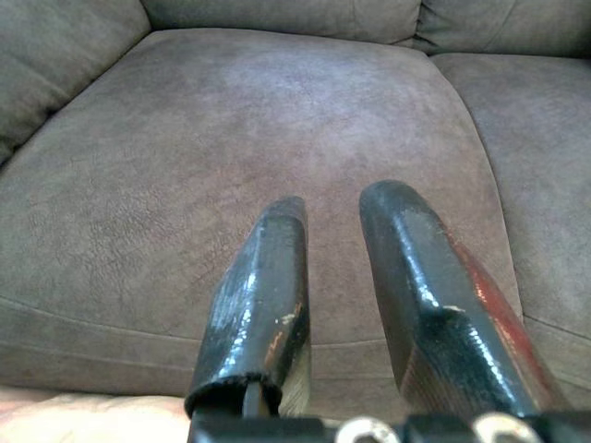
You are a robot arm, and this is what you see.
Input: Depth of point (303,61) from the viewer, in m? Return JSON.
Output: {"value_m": 0.481}
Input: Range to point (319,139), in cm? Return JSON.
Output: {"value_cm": 36.1}
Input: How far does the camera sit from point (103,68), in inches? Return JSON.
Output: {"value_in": 18.8}
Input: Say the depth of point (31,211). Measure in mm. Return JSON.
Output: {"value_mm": 307}
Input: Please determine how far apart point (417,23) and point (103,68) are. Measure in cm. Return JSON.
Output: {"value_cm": 49.9}
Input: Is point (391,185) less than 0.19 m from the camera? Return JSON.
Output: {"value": true}
